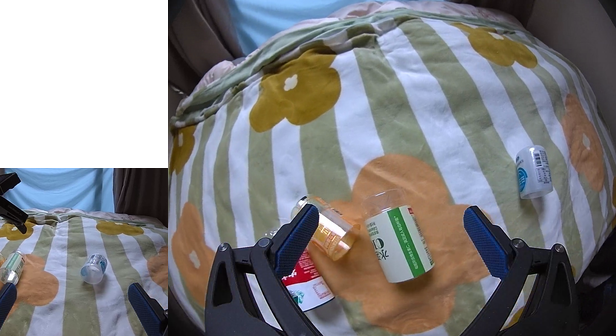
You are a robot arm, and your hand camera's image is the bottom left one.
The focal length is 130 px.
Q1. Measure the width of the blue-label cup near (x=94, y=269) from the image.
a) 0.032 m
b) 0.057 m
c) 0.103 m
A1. b

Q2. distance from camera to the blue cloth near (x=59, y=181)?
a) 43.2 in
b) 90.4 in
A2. a

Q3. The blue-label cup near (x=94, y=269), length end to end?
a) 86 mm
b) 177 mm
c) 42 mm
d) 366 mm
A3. a

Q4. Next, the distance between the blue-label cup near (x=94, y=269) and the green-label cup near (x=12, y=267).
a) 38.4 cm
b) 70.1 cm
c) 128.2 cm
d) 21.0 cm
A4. d

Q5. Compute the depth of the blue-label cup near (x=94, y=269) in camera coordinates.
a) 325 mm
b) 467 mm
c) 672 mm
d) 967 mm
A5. a

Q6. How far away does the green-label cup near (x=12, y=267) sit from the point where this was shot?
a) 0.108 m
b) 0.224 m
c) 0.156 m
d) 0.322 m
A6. d

